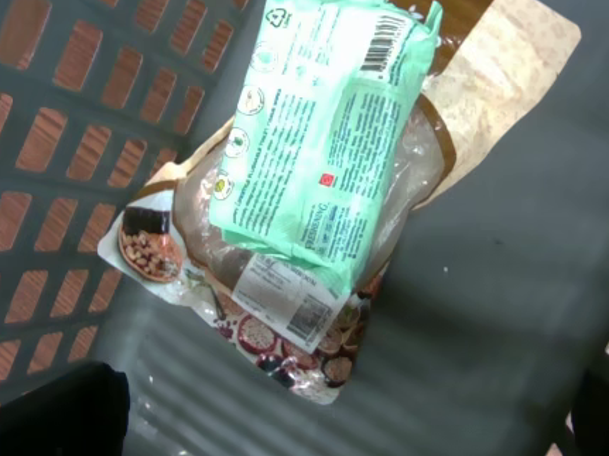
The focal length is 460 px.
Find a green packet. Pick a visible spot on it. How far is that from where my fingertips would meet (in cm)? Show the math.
Where the fingertips would meet: at (337, 390), depth ≈ 9.5 cm
Green packet: at (345, 48), depth ≈ 18.9 cm
Forward = object depth - fingertip depth = 18.9 - 9.5 = 9.4 cm
Right of the fingertips ≈ 0.2 cm
Down from the fingertips ≈ -10.8 cm
Straight-line distance = sqrt(forward^2 + right^2 + down^2) = sqrt(9.4^2 + 0.2^2 + (-10.8)^2) = 14.3 cm
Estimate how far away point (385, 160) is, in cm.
18.5
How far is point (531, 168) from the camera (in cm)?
22.4
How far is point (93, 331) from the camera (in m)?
0.26
